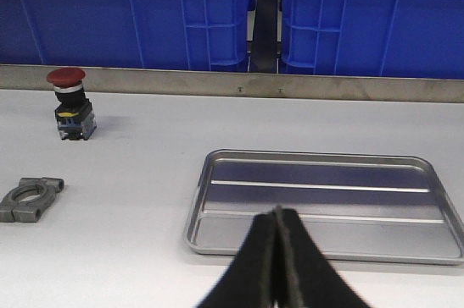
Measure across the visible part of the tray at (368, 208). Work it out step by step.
Real size ≈ 23.8 cm
Opposite edges: (195, 200), (456, 211)
Apparent size = √((456 - 195)² + (211 - 200)²) = 261 px
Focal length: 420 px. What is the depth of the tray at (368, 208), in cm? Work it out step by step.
Distance = focal length · real size / apparent size = 420 · 23.8 / 261 = 38.3 cm
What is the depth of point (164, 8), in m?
0.534
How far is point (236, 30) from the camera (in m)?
0.556
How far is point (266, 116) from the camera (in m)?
0.547
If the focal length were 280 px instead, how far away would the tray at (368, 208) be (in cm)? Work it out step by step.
Distance = focal length · real size / apparent size = 280 · 23.8 / 261 = 25.5 cm
